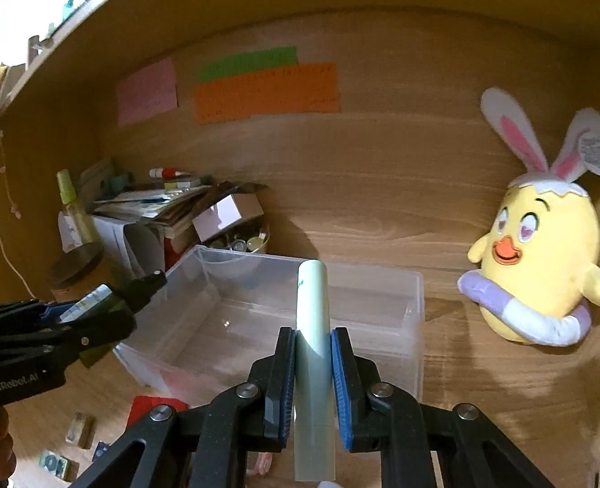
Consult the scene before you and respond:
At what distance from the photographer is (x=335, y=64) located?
0.28 metres

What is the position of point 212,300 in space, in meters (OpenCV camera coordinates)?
(-0.112, 0.071, 0.340)

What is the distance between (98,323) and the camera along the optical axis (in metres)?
0.13

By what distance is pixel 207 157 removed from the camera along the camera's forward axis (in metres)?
0.39

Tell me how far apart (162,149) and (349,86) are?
0.30m

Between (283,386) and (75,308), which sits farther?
(75,308)

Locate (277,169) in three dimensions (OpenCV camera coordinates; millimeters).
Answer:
(-30, -101, 370)

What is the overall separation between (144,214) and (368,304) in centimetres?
27.9

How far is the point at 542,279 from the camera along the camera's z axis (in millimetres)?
174

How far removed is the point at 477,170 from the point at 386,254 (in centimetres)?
17.2

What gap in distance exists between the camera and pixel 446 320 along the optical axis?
11.08 inches

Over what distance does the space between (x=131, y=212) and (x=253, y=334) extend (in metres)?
0.22

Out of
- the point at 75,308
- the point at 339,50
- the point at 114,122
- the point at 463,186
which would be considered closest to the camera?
the point at 75,308

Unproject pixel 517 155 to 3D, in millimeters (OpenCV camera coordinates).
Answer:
(250, -111, 241)

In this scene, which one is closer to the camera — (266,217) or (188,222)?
(188,222)

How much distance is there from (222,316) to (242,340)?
51 millimetres

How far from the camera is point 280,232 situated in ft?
1.35

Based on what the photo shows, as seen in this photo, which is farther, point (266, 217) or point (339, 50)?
point (266, 217)

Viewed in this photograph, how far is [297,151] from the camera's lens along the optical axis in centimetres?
35.0

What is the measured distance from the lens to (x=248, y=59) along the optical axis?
30.3 cm

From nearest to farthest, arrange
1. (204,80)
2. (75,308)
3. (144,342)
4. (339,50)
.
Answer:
(75,308), (144,342), (339,50), (204,80)

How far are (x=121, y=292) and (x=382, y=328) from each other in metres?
0.25

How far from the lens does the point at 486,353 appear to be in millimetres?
230
